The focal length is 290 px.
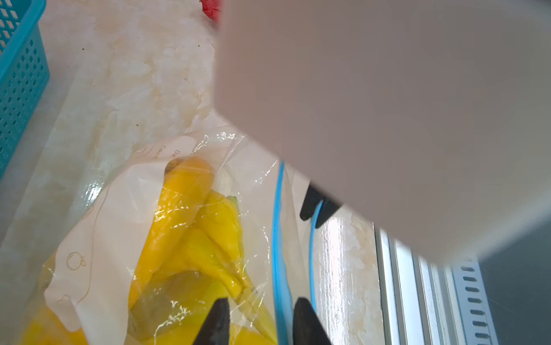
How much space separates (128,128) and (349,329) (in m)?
0.35

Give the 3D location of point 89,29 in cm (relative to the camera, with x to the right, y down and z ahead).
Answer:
(-28.2, -20.2, 40.8)

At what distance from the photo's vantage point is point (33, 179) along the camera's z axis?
0.32 meters

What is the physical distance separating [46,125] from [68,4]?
0.678 ft

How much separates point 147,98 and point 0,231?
21.2cm

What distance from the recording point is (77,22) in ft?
1.34

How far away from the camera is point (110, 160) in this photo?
0.35 metres

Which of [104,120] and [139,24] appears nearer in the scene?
[104,120]

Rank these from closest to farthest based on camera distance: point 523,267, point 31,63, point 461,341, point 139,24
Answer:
point 31,63, point 461,341, point 523,267, point 139,24

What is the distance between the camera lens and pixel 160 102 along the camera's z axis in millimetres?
387

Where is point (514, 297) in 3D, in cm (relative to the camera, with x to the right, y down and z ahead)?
(29.2, 14.1, 38.1)

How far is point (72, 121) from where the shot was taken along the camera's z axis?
354 millimetres

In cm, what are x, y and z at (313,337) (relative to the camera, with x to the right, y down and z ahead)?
(0.9, 4.0, 7.9)

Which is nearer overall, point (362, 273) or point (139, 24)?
point (362, 273)

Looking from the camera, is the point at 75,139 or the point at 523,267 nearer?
the point at 75,139

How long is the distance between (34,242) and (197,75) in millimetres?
273

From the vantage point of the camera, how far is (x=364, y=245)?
0.37m

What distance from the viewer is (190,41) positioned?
0.43 meters

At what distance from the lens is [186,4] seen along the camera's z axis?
46.2 cm

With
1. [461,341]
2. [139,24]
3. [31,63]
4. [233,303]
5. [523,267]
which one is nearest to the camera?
[233,303]

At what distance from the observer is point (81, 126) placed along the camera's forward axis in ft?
1.16

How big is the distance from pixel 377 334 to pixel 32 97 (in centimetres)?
47.7
